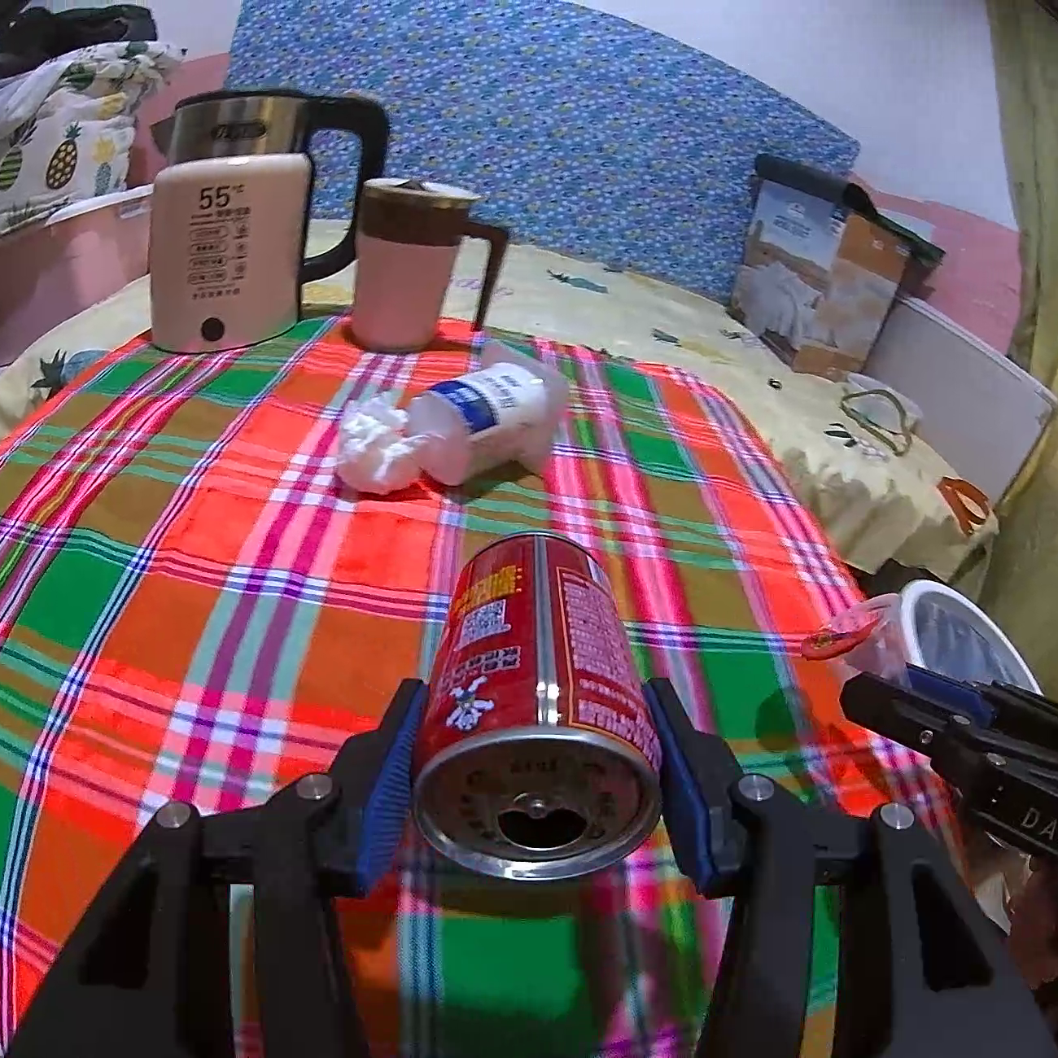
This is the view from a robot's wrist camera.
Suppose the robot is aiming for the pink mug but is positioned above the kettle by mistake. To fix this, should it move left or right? Right
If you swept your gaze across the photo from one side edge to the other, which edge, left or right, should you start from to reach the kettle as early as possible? Left
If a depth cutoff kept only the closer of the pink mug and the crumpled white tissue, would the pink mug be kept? No
